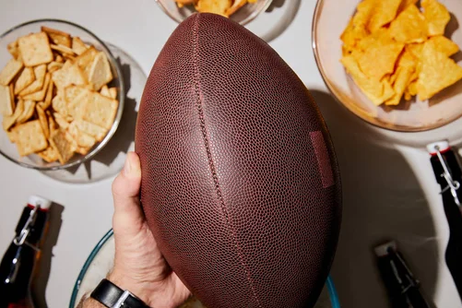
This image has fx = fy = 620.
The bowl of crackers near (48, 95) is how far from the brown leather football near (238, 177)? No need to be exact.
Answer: 12 inches
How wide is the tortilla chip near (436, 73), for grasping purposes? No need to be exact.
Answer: 2 inches
